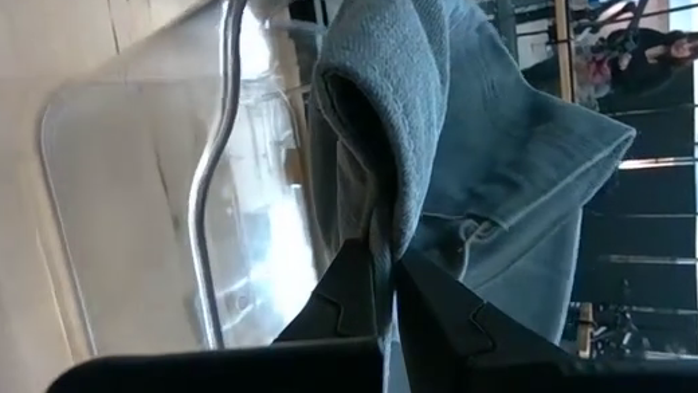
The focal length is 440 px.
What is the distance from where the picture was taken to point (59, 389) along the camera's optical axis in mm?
35

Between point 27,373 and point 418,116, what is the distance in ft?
0.54

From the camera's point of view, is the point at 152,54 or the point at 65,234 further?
the point at 152,54

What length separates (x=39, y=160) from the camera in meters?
0.16

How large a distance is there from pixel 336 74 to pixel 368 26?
0.02m

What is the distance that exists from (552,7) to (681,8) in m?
1.11

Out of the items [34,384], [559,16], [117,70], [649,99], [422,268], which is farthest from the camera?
[649,99]

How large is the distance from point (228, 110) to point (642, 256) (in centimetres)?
386.5

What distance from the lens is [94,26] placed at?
0.18 m

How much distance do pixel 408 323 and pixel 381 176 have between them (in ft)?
0.12

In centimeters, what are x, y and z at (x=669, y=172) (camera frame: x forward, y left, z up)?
(313.1, -238.0, 17.9)

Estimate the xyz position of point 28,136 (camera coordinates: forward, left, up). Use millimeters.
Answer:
(158, 115, 22)

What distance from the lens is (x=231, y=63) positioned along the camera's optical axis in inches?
9.49

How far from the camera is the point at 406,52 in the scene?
0.11 metres

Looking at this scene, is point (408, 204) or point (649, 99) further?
point (649, 99)

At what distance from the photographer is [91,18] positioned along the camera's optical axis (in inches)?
6.93

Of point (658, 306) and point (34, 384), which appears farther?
point (658, 306)

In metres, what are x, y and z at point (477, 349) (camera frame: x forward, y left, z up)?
(0.060, -0.018, -0.021)

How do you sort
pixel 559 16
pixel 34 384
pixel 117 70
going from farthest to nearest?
pixel 559 16 > pixel 117 70 > pixel 34 384

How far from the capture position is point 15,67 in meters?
0.15

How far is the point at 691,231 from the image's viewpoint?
3.11 meters

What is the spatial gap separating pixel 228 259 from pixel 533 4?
2.90 meters

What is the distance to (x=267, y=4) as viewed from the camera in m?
0.26
